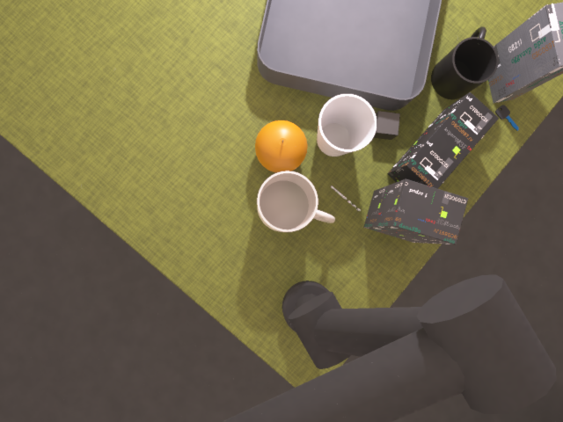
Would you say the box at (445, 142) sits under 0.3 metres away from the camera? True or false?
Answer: False.
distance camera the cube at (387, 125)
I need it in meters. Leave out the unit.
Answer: 0.732
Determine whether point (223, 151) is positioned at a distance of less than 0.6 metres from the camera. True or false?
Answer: False.
